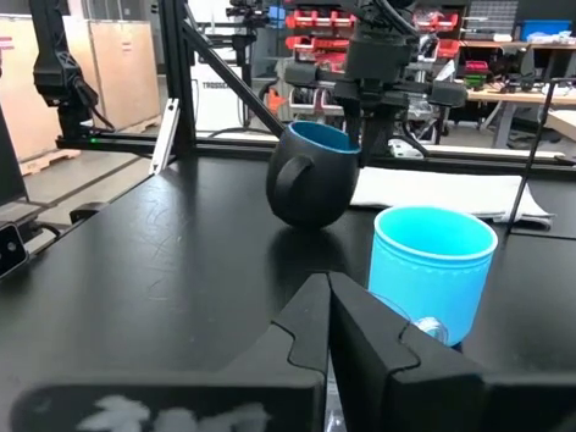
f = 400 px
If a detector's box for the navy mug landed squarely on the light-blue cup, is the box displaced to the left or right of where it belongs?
right
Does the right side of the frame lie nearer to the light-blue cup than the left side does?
yes
